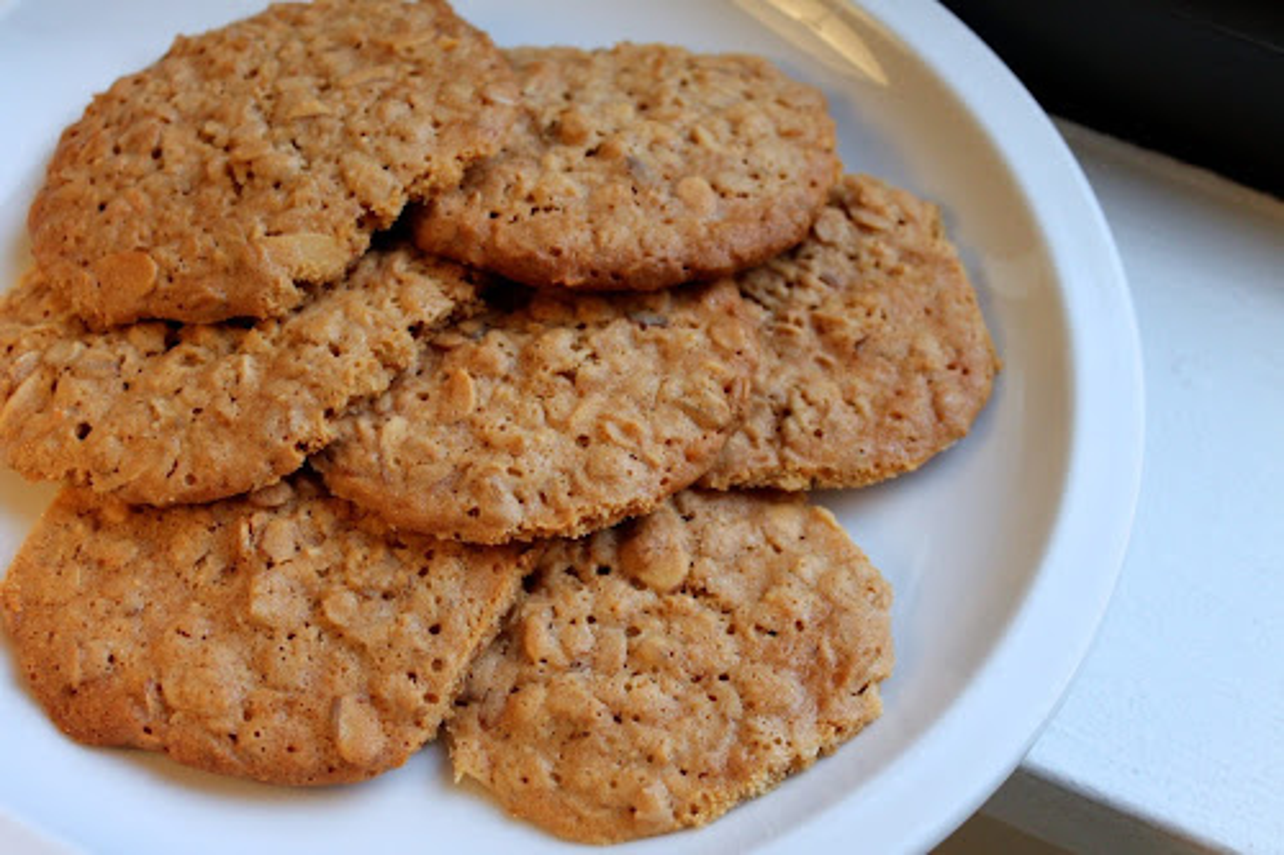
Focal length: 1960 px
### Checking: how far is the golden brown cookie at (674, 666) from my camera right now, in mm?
approximately 338mm

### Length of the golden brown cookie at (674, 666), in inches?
approximately 3.1in

